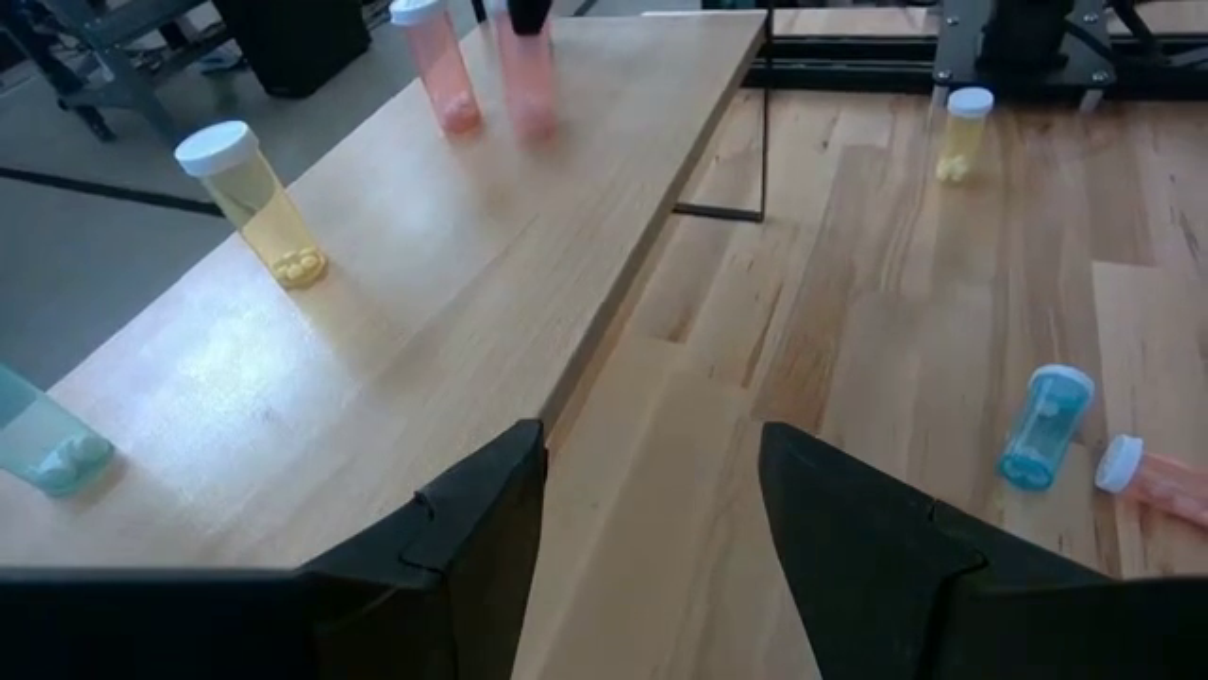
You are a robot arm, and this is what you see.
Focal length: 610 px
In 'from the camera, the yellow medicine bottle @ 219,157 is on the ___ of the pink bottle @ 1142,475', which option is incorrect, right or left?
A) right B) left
A) right
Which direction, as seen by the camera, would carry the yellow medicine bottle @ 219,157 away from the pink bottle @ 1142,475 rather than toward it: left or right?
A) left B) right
A) left
